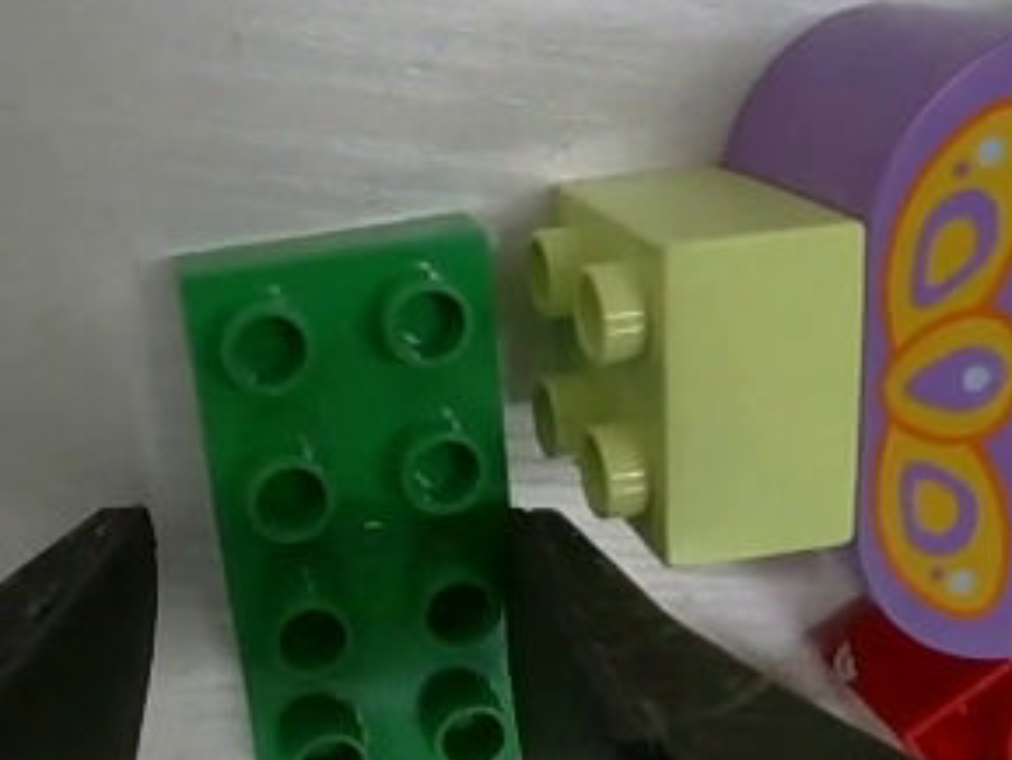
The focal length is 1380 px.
Input: Turn this picture upside down. Is the pale yellow-green lego at (702, 288) then on the left or right of the green lego at (344, 348)?
Output: Left
Input: Which side of the green lego at (344, 348) is the inner side, facing the pale yellow-green lego at (702, 288), in the image, right or left?
Output: Right
